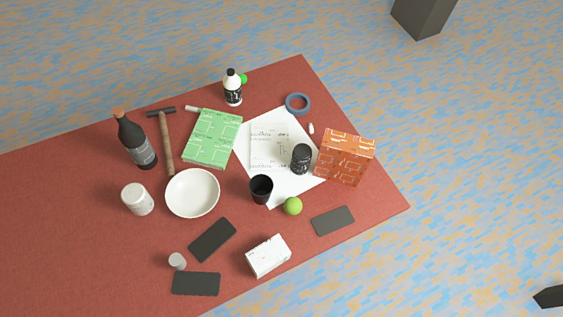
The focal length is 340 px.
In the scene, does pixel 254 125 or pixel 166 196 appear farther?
pixel 254 125

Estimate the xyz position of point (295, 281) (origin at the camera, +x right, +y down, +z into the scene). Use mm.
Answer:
(76, 658, 1844)

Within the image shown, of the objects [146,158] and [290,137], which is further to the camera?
[290,137]

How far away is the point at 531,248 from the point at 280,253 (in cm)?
175.9

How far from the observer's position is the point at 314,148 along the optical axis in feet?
4.27

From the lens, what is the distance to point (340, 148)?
3.462 feet

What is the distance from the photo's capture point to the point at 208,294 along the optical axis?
1.02 meters

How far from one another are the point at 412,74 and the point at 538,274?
60.04 inches

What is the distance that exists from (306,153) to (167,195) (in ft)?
1.59

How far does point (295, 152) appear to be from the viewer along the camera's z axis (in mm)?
1145

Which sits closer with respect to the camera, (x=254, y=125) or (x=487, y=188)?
(x=254, y=125)

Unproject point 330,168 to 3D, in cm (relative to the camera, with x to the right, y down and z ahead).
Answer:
(16.5, 3.2, 116.2)

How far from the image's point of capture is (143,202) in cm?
107.5

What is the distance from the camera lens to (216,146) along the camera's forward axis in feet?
4.11

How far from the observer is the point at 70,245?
3.546ft

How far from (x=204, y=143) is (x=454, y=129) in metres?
1.86

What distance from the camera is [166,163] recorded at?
4.068 feet
